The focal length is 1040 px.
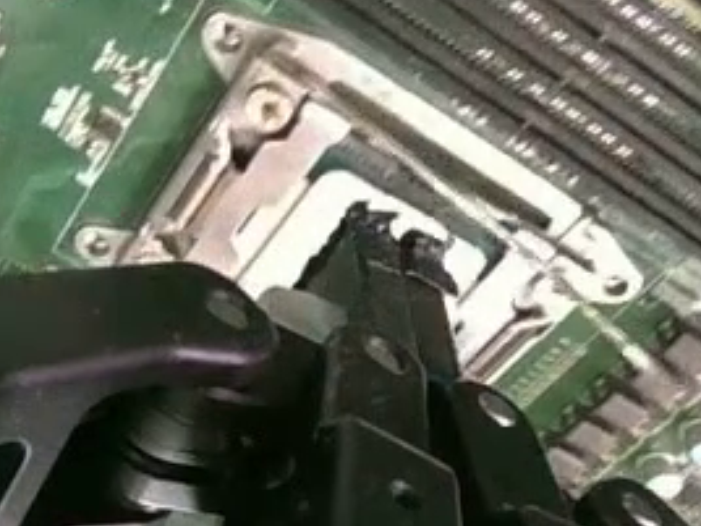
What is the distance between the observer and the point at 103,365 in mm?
93

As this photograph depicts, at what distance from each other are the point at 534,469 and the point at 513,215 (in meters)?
0.098

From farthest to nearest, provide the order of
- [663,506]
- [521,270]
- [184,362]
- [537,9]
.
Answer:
1. [521,270]
2. [537,9]
3. [663,506]
4. [184,362]

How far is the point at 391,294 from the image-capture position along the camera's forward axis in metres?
0.141

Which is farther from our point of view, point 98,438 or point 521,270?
point 521,270

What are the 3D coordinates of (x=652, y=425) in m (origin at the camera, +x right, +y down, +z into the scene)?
(0.069, 0.037, 0.239)

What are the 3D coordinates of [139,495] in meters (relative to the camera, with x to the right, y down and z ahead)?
(-0.022, 0.024, 0.105)

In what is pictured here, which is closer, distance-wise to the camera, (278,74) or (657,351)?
(278,74)

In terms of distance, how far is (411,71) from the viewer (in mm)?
192

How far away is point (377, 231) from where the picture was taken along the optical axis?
16.0 centimetres

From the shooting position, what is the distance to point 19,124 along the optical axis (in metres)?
0.204

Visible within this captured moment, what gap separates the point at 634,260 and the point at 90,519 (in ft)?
0.467

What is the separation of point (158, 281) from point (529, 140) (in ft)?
0.356

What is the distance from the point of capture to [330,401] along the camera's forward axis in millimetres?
107

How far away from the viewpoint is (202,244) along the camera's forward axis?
8.24 inches

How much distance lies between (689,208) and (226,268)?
0.092 metres

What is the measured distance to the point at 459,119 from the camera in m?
0.198

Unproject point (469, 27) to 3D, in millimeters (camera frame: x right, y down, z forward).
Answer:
(21, -41, 186)

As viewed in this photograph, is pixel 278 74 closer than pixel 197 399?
No

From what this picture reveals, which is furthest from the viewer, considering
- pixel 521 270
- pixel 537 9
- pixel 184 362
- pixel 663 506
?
pixel 521 270

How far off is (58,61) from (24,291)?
11.1 cm

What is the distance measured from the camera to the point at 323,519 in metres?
0.085
